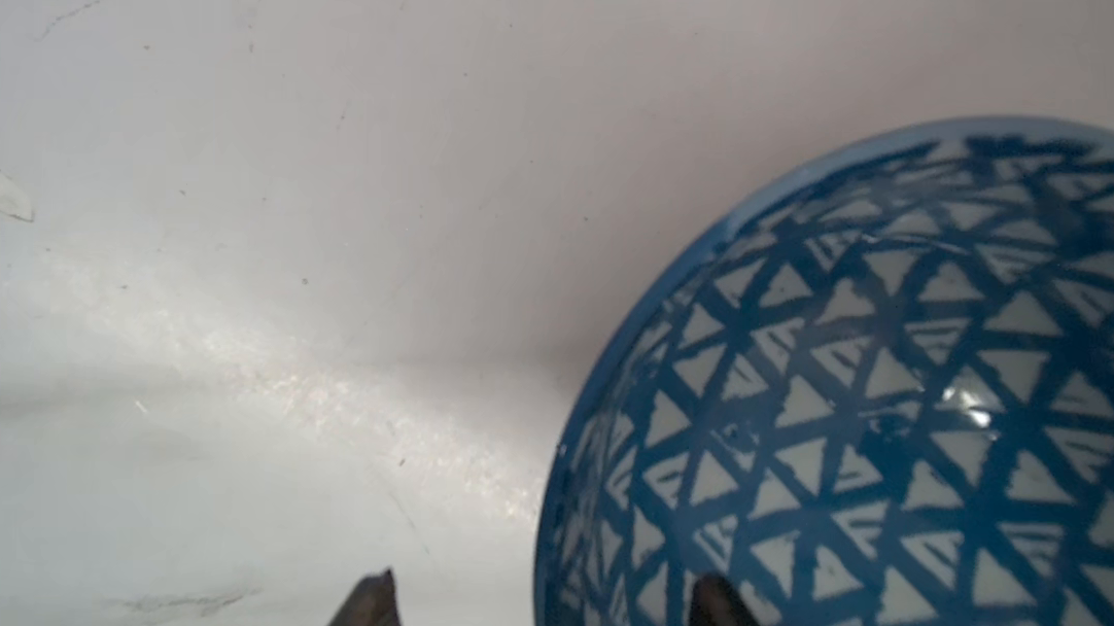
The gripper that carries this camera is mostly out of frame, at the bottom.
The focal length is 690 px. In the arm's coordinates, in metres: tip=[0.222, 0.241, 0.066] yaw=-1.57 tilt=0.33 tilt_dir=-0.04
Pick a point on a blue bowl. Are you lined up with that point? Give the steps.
Blue bowl: at (976, 398)
Where the gripper would land: (527, 616)
Offset right in the picture ≈ 0.091 m
Offset up in the picture ≈ 0.011 m
Picture right, in the arm's axes = (cos(yaw), sin(yaw)) = (cos(-1.57), sin(-1.57)) = (0.001, -1.000)
Picture up, in the arm's axes = (-sin(yaw), cos(yaw)) = (1.000, 0.001)
Move = offset right × picture right + offset up × picture up = 0.091 × (0.001, -1.000) + 0.011 × (1.000, 0.001) = (0.011, -0.091) m
Target = tip + move = (0.222, 0.241) + (0.011, -0.091) = (0.233, 0.150) m
Distance to move = √(0.011² + (-0.091)²) = 0.092 m
Lined up (within 0.02 m)? 0.092 ≥ 0.02, so no
